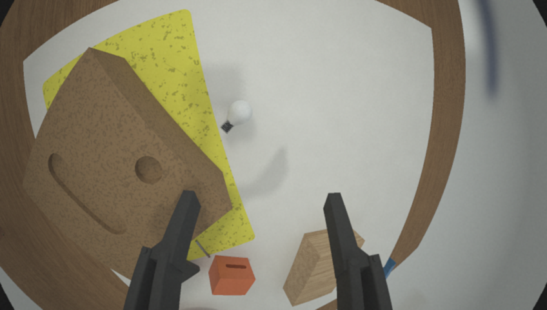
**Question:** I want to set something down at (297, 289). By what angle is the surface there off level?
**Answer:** 90°.

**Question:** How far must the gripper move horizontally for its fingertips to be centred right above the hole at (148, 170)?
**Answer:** 3 inches.

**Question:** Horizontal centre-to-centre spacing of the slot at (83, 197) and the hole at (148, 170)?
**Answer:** 3 inches.

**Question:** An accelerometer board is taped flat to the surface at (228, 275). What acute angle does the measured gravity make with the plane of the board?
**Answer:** 1°.

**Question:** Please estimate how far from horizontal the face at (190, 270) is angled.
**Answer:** 0°.

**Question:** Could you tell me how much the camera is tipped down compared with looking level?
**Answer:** 60°.

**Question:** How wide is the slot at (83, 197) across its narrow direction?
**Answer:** 1 inch.

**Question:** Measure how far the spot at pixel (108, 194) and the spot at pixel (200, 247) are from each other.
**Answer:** 7 inches.

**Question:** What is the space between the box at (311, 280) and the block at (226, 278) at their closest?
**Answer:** 4 inches.

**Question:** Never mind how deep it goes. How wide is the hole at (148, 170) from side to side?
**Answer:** 1 inch.

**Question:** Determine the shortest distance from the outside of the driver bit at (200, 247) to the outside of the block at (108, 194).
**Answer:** 2 inches.

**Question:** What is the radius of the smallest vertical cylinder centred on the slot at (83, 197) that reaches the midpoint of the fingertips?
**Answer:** 6 inches.

